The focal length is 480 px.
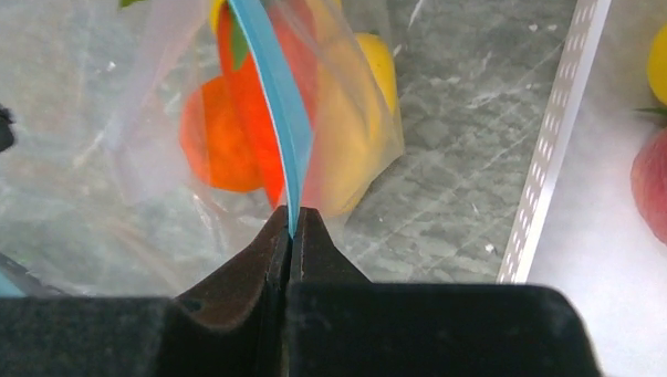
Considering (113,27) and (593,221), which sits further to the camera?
(113,27)

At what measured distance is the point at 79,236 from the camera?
16.02 inches

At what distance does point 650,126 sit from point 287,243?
27.3cm

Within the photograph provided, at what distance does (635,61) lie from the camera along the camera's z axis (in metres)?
0.282

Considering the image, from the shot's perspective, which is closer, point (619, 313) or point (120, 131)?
point (619, 313)

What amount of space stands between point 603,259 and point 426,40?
0.181m

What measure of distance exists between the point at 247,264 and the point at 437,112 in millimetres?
246

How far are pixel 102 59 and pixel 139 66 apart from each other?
0.033 metres

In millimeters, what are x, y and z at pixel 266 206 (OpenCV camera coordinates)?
(-51, 13, 360)

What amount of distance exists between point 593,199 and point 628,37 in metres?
0.100

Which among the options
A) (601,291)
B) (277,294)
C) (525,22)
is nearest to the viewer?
(277,294)

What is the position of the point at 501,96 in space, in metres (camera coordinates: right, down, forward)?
(0.107, -0.059, 0.305)

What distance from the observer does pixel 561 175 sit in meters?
0.307

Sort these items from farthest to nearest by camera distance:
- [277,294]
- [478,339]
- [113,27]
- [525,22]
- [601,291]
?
[113,27] → [601,291] → [525,22] → [277,294] → [478,339]

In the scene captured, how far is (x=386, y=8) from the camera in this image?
0.306m

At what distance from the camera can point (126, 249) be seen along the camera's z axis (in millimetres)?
399

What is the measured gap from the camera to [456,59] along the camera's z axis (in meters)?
0.305

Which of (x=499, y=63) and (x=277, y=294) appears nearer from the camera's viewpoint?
(x=277, y=294)

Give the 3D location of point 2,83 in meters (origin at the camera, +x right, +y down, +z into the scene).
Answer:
(-0.278, -0.088, 0.385)

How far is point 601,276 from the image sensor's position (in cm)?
31.9

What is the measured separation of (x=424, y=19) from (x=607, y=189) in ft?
0.514

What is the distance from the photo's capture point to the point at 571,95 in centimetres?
22.1

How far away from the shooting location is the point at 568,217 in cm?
31.3
